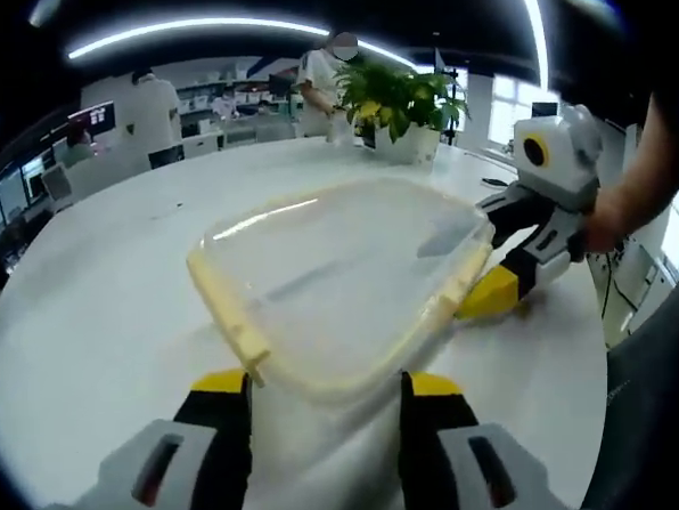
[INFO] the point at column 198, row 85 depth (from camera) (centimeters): 346
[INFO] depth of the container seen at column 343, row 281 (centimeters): 17
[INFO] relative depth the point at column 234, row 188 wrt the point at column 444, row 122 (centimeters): -16
